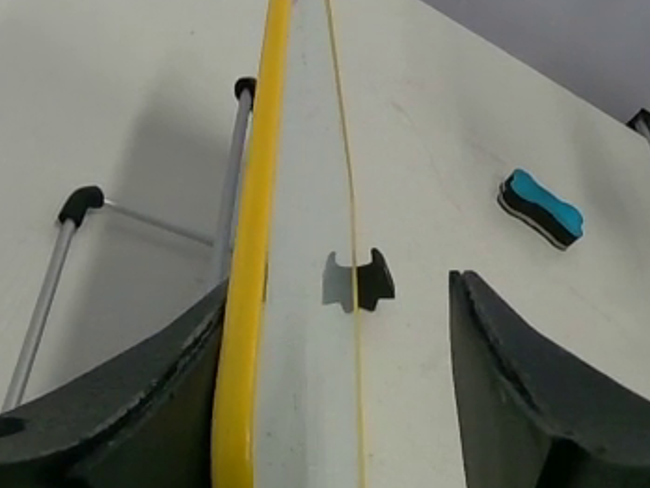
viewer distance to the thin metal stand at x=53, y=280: 33.1 centimeters
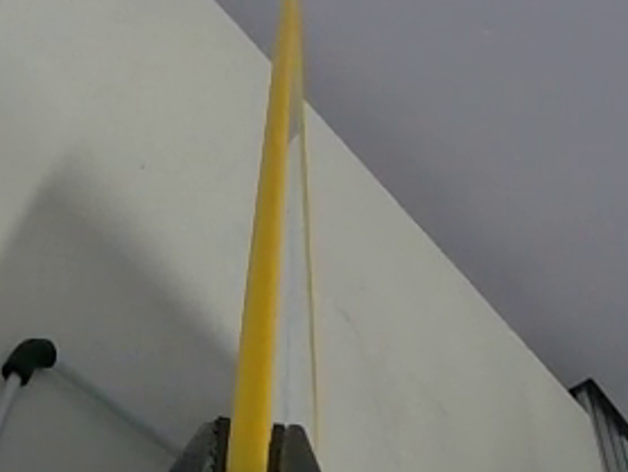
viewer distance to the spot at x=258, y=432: 12.4 centimeters
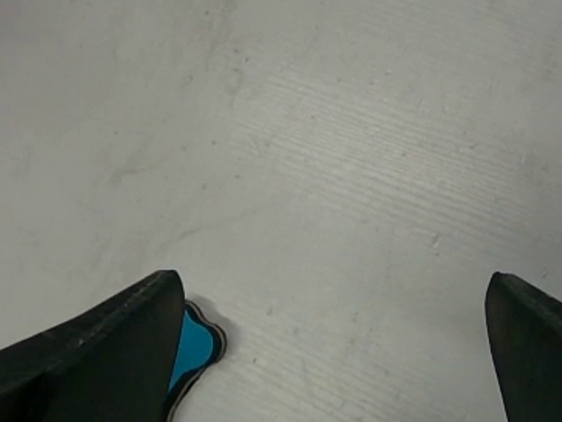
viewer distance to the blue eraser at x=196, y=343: 31.2 centimeters
